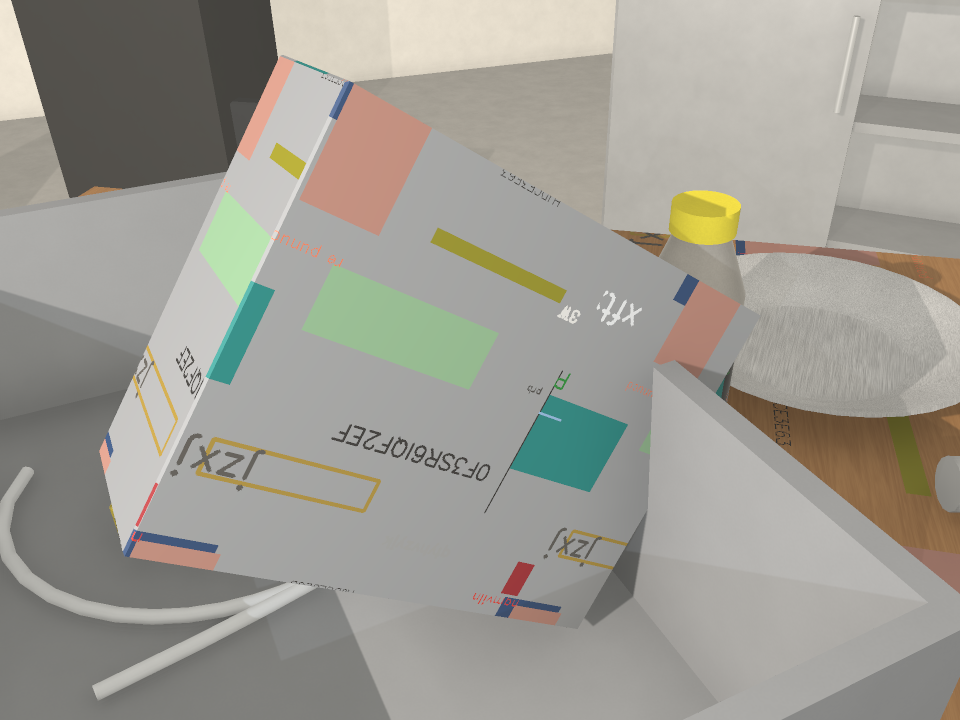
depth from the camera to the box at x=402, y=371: approximately 262 mm
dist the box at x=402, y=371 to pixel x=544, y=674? approximately 152 mm
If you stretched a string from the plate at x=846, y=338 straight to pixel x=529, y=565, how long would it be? approximately 319 mm
